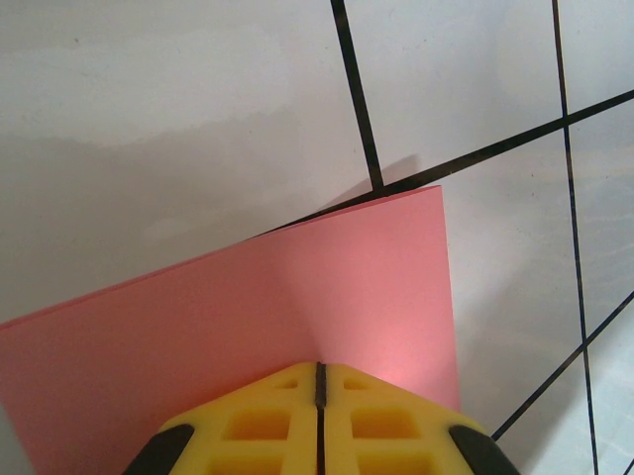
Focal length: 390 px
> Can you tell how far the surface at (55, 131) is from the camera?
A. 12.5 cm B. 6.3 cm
B. 6.3 cm
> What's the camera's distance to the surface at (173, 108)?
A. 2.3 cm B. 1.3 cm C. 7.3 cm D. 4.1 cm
C. 7.3 cm
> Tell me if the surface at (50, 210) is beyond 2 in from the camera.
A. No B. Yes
B. Yes
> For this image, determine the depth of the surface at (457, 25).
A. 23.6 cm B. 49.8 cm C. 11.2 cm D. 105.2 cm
C. 11.2 cm
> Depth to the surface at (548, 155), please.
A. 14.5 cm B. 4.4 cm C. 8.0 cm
A. 14.5 cm
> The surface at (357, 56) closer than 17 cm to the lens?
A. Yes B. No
A. Yes
